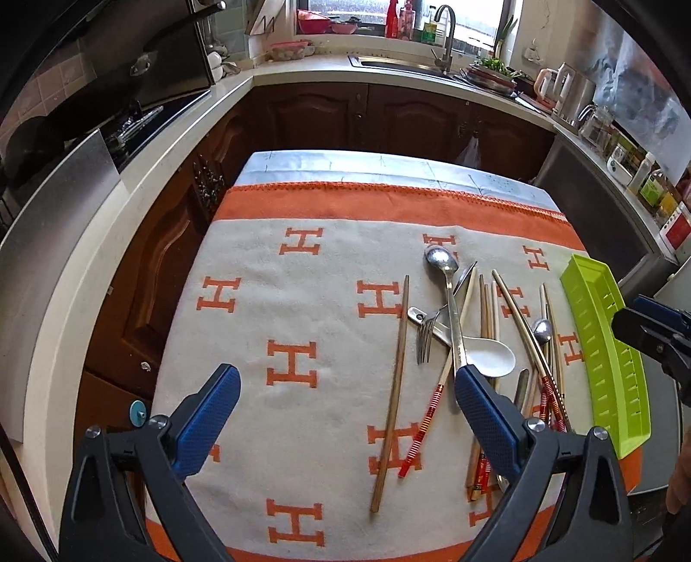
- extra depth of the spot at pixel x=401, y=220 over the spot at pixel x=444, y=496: 6.9 in
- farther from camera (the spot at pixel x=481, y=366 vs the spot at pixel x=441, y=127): the spot at pixel x=441, y=127
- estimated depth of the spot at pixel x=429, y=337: 10.0 in
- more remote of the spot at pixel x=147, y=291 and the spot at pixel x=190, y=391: the spot at pixel x=147, y=291
